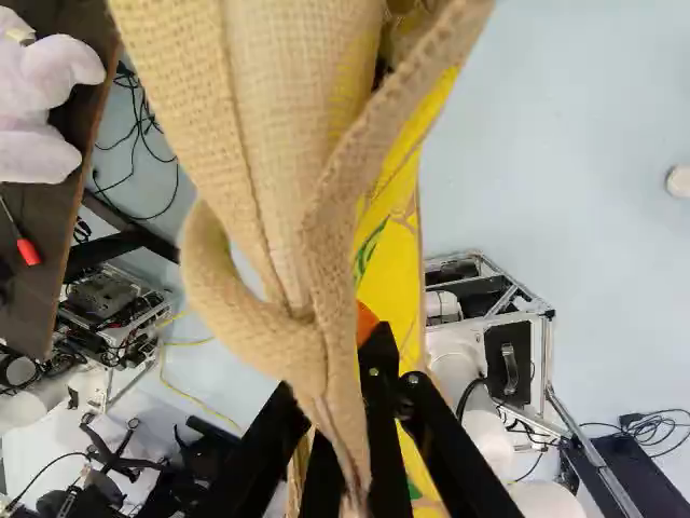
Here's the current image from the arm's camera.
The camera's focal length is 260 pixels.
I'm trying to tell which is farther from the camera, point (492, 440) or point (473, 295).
point (473, 295)
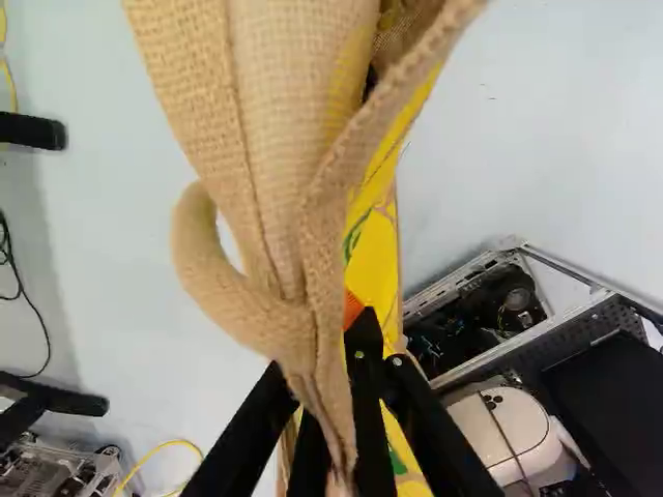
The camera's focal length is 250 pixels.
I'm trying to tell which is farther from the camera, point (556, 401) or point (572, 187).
point (572, 187)
